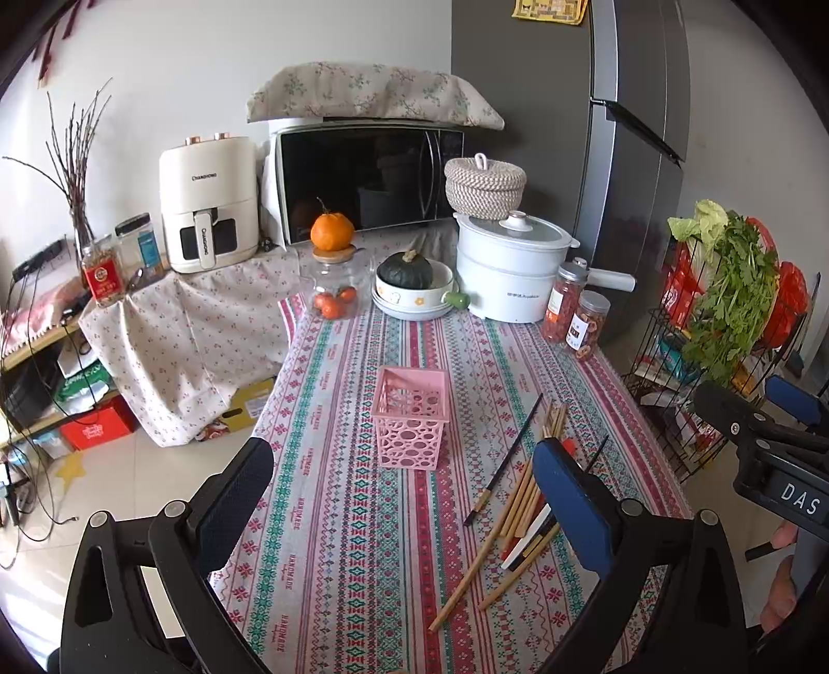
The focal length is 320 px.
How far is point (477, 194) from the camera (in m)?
0.547
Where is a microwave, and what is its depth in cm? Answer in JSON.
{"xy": [378, 171], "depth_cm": 63.0}
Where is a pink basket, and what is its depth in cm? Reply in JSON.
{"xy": [401, 434], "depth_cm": 32.4}
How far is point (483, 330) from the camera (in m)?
0.600
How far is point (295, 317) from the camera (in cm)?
71.0
